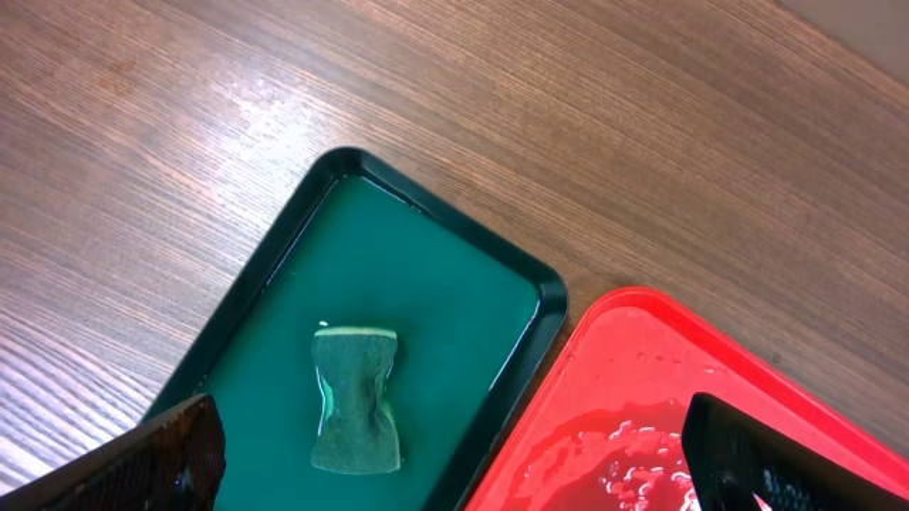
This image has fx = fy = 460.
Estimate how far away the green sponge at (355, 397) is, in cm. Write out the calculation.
Real span ≈ 9.3 cm
Edge pixels: (355, 328), (355, 473)
Span in the image = 473 - 328 = 145 px
Distance = focal length · real span / span in the image = 460 · 9.3 / 145 = 29.5 cm
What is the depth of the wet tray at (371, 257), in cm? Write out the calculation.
Real span ≈ 20.4 cm
Edge pixels: (230, 291), (487, 454)
Span in the image = √((487 - 230)² + (454 - 291)²) = 304 px
Distance = focal length · real span / span in the image = 460 · 20.4 / 304 = 30.9 cm
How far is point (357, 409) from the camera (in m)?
0.30
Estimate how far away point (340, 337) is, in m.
0.30
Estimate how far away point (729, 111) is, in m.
0.38
